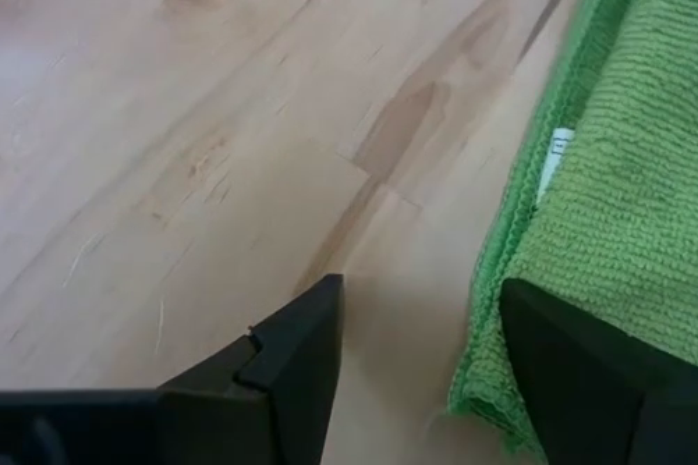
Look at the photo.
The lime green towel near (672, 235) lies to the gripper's right.
